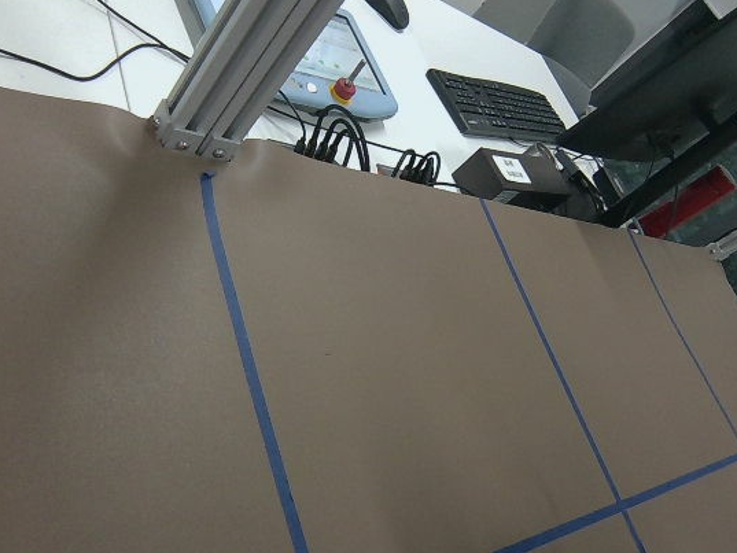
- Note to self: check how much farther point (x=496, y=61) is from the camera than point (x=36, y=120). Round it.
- About 98 centimetres.
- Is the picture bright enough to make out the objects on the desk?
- Yes, the scene is well lit and the objects on the desk can be made out.
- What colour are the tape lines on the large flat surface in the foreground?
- The tape lines are blue.
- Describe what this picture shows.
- A brown-covered surface marked with strips of tape sits in front of a white desk holding a keyboard, a mouse, cables and a control panel with a screen, with a metal profile post at the edge.
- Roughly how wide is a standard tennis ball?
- A standard tennis ball is about 6.7 centimetres across.
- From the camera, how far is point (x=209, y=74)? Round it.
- About 47 centimetres.
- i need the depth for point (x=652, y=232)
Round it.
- About 136 centimetres.
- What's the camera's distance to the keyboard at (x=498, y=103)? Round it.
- About 128 centimetres.
